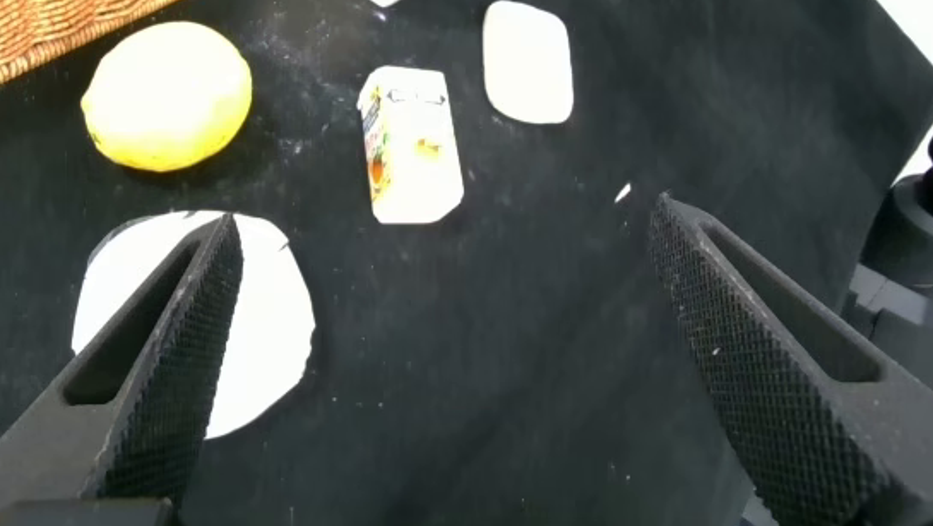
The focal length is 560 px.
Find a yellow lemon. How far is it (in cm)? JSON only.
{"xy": [165, 105], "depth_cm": 24.8}
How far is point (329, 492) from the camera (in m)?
0.27
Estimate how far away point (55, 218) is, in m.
0.26
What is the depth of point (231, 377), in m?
0.26
